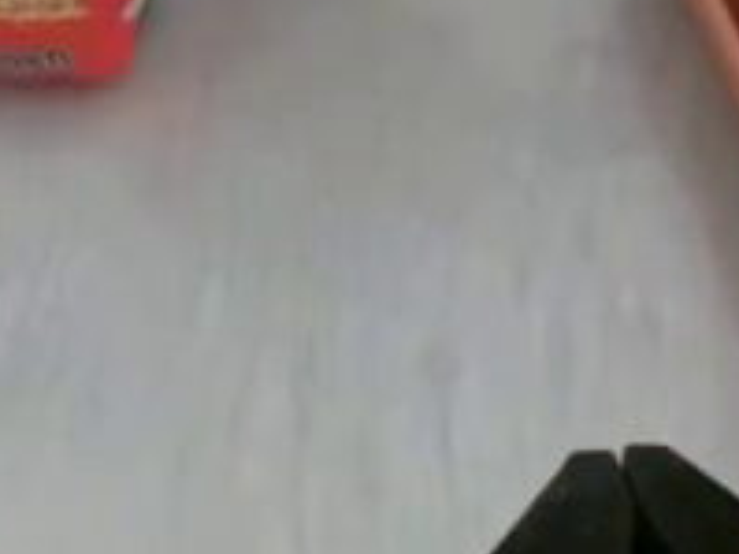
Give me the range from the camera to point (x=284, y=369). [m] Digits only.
0.246
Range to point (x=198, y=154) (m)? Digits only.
0.293
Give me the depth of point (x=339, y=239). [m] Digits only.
0.263
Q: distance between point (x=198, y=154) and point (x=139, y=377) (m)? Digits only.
0.062
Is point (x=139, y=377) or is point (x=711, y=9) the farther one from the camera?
point (x=139, y=377)
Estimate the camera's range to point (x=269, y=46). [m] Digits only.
0.310
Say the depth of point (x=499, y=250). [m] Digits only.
0.247
